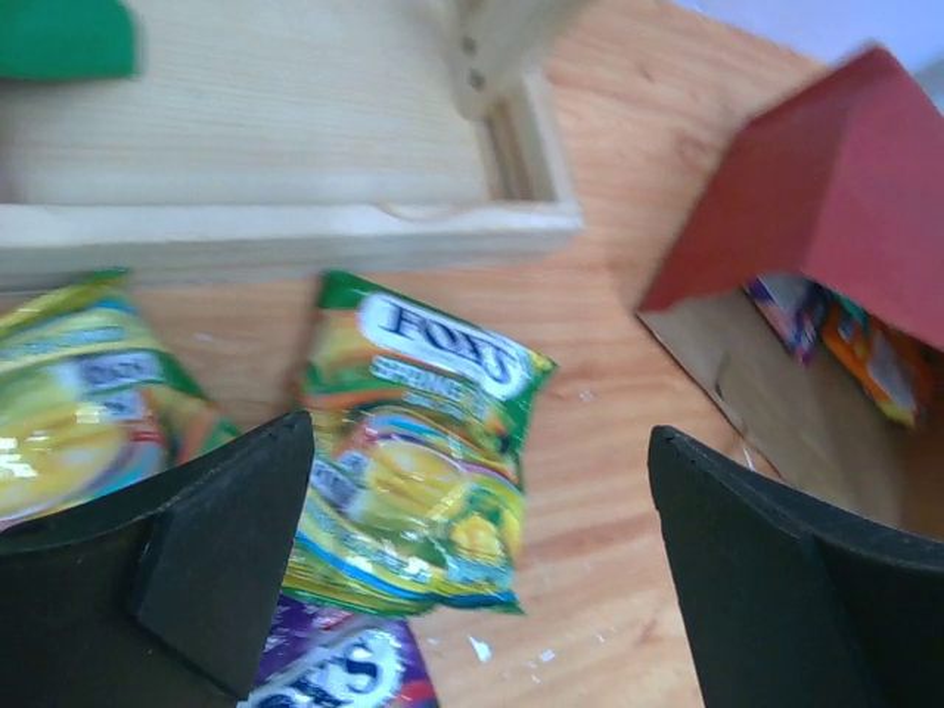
Prompt: If the items were numbered upward starting from the bottom of the picture, which of the yellow-green packet @ 421,443 or the purplish packet @ 782,303 gets the larger number?
Response: the purplish packet

Prompt: After a left-right flip of the image, is the purplish packet @ 782,303 to the left or right of the yellow-green packet @ 421,443?
Response: left

Prompt: Would sliding the purplish packet @ 782,303 rightward in the image start closing the horizontal gap to the yellow-green packet @ 421,443?
Response: no

Prompt: Would the yellow-green packet @ 421,443 need a longer hook than the purplish packet @ 782,303 to pull it in to the camera?
Response: no

